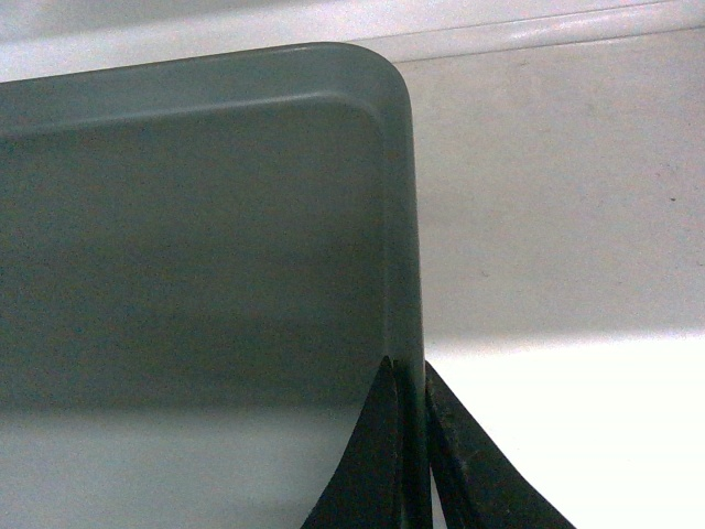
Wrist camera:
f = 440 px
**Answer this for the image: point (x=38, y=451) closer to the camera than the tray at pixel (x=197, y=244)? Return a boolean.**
True

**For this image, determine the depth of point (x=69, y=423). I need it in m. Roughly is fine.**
0.11 m.

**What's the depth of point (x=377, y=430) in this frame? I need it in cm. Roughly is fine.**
8 cm.

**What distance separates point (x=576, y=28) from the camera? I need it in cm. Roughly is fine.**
29 cm.

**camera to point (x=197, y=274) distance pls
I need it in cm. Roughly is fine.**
13 cm.

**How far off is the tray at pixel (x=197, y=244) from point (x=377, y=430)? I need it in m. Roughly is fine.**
0.09 m.

